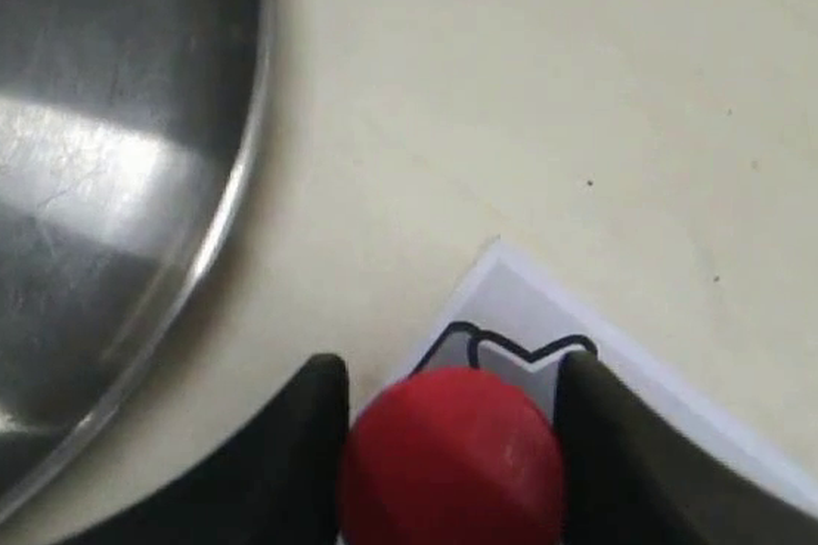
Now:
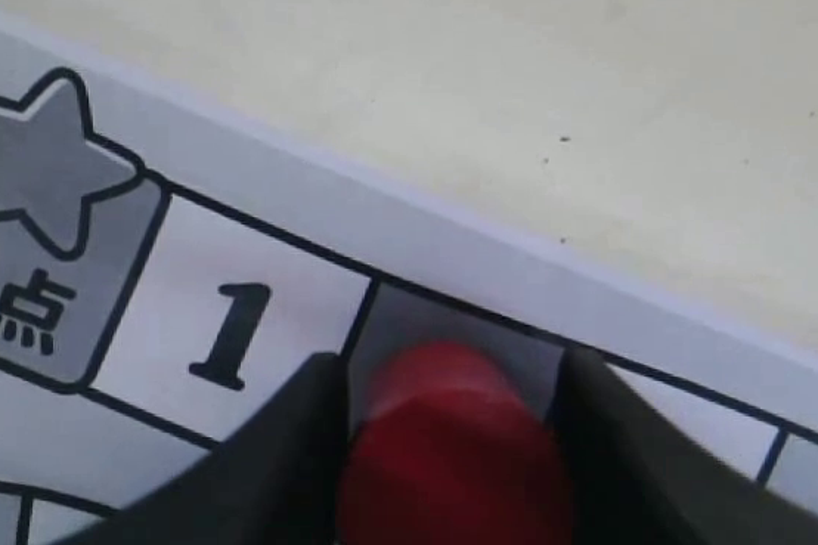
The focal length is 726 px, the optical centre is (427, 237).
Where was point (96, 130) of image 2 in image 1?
hidden
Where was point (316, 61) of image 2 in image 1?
[814, 390]
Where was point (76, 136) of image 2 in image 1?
hidden
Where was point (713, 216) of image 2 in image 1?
out of view
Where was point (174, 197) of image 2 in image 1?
hidden
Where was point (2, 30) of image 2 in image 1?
[532, 285]
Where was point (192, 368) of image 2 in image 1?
out of view
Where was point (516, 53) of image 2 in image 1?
out of view
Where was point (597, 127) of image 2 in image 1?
out of view
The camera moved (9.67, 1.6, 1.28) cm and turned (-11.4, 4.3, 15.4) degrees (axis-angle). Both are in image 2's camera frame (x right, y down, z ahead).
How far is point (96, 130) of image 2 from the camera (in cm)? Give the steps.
In image 1: hidden, so can't triangulate
Depth by eye ≈ 15.2 cm
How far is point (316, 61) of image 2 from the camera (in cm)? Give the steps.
In image 1: (814, 390)
Lens distortion: small
Without the rotation = (814, 390) rotated by (11.4, -4.3, -15.4) degrees = (751, 146)
Shift in x = 751 - 316 = 435 px
Pixels from centre = 751 - 427 = 324 px
Depth = (focal length × move right - pixels from centre × move ahead) / shift = (726 × 9.67 - 324 × 1.28) / 435 = (7020.42 - 414.72) / 435 = 6605.7 / 435 = 15.2 cm
